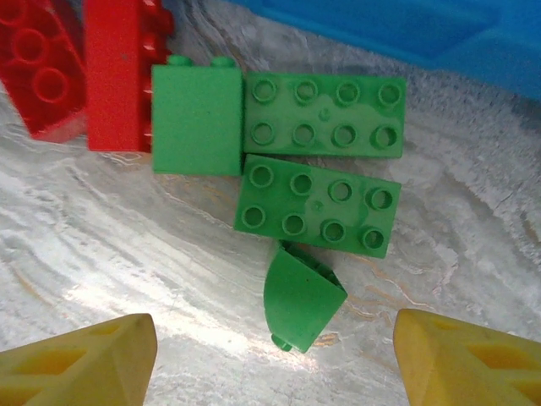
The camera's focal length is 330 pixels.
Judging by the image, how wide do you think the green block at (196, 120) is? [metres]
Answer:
My estimate is 0.032 m.
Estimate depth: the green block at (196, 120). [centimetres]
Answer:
The camera is 11.7 cm from the green block at (196, 120).
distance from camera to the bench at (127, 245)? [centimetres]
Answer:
15.3 cm from the camera.
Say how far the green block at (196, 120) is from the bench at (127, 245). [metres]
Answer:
I'd say 0.073 m.
